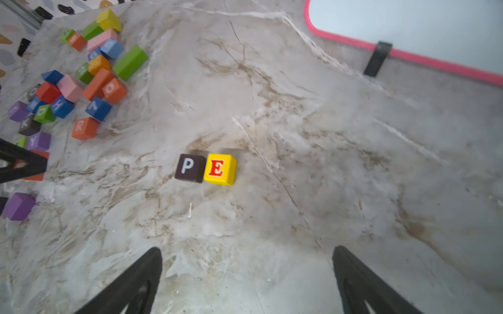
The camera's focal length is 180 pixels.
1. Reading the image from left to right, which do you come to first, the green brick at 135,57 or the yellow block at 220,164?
The green brick
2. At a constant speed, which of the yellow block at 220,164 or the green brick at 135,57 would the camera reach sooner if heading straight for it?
The yellow block
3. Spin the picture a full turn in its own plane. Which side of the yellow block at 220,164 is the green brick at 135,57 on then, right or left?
Left
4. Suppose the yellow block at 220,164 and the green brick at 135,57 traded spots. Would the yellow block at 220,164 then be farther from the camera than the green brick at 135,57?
Yes
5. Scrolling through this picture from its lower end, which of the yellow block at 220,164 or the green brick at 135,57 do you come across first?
The yellow block
